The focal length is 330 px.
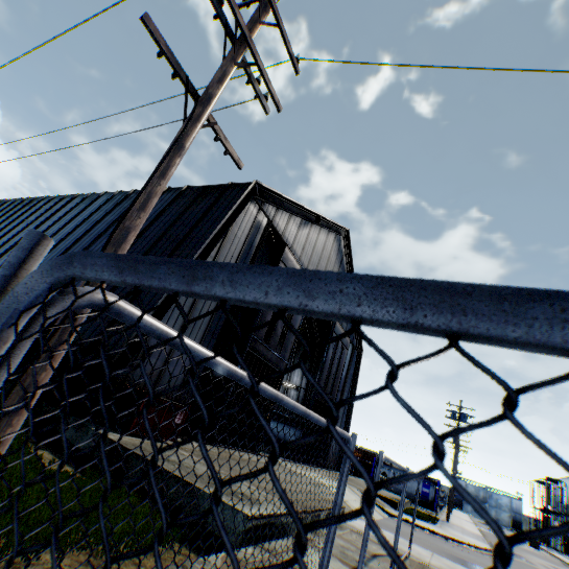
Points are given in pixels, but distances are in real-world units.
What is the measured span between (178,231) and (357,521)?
1336cm

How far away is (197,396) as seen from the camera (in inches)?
18.1

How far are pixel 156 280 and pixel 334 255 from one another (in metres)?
25.1

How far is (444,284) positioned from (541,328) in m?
0.09

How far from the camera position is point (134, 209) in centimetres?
380

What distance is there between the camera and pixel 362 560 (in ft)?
15.4

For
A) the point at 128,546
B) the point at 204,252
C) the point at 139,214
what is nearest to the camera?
the point at 139,214

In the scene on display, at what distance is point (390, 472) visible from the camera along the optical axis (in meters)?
38.0

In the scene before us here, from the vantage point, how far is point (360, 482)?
1046 inches

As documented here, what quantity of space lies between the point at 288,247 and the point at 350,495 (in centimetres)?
1333

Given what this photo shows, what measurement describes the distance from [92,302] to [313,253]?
2129 cm

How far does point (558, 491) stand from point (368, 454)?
3458 cm

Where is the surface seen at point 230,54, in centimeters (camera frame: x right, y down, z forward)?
(-81, -345, 493)

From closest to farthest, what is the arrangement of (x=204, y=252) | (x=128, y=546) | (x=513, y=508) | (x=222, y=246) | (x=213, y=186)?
(x=128, y=546), (x=204, y=252), (x=222, y=246), (x=213, y=186), (x=513, y=508)

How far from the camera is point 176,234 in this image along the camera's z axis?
555 inches

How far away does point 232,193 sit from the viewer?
1507 centimetres

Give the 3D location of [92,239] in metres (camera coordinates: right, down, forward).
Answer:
(-9.61, -2.27, 16.52)

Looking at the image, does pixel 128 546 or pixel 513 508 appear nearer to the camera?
pixel 128 546

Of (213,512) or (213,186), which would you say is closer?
(213,512)

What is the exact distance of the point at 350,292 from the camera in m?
0.41

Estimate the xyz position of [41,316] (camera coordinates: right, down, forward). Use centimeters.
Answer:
(-66, 9, 90)

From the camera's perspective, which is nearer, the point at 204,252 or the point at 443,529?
the point at 204,252

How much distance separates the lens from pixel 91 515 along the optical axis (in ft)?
16.7
